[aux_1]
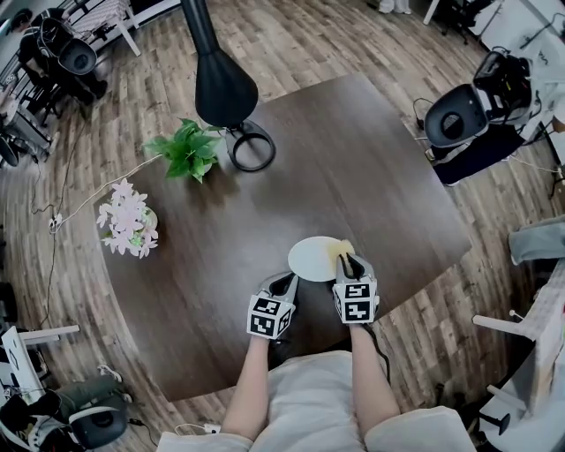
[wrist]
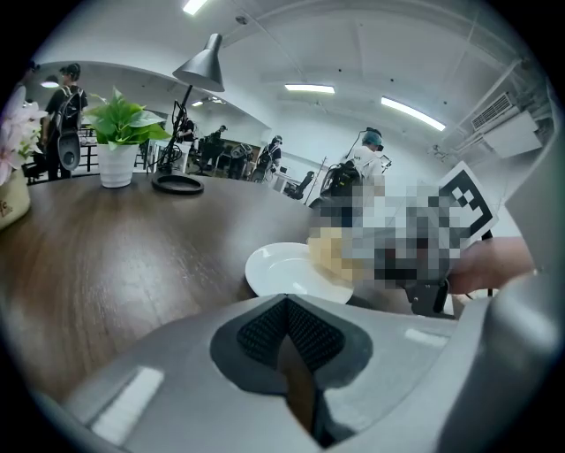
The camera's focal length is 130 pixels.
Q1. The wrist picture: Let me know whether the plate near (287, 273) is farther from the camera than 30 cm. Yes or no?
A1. No.

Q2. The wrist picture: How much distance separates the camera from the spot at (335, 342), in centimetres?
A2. That's 5 cm.

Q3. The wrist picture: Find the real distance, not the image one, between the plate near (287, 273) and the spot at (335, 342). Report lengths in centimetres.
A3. About 12 cm, straight-line.

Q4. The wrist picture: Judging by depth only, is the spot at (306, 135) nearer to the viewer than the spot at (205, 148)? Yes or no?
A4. No.

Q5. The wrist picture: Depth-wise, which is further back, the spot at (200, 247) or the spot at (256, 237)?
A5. I think the spot at (256, 237).

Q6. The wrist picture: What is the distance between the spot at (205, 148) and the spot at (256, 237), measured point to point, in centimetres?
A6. Looks like 329 cm.

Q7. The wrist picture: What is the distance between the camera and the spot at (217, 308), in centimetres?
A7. Roughly 10 cm from the viewpoint.

